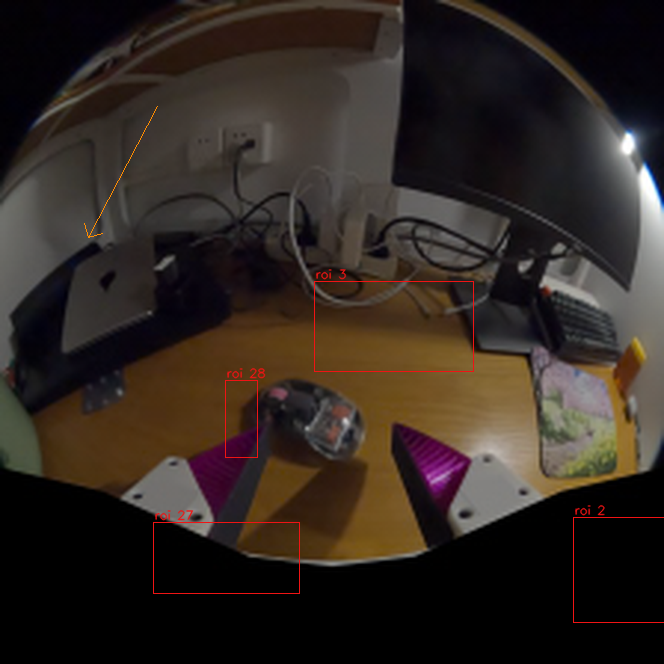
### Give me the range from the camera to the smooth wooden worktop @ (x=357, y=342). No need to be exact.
It's 31 centimeters away.

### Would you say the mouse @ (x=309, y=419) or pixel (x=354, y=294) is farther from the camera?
The farther one is pixel (x=354, y=294).

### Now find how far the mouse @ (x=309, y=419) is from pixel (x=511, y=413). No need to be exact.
Around 24 centimeters, point to point.

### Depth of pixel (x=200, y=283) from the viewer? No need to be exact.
33 centimeters from the camera.

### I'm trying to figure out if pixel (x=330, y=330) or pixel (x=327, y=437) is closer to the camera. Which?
That's pixel (x=327, y=437).

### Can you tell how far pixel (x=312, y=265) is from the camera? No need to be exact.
Estimated at 44 centimeters.

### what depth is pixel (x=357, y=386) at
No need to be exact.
Maybe 26 centimeters.

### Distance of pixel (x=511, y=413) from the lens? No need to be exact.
It's about 24 centimeters away.

